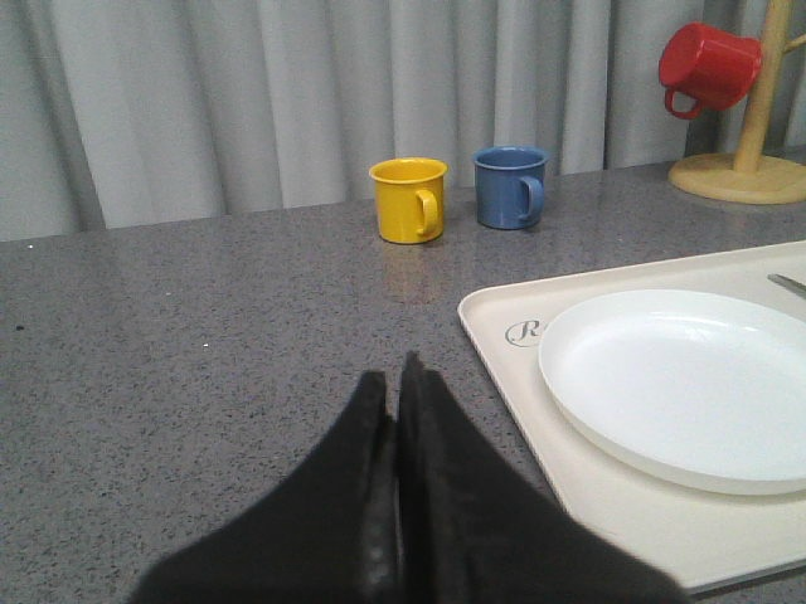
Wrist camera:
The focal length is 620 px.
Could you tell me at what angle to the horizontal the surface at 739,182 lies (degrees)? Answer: 3°
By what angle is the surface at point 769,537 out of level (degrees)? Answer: 2°
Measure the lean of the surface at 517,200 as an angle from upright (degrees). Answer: 7°
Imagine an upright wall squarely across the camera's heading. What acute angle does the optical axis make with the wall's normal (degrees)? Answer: 29°
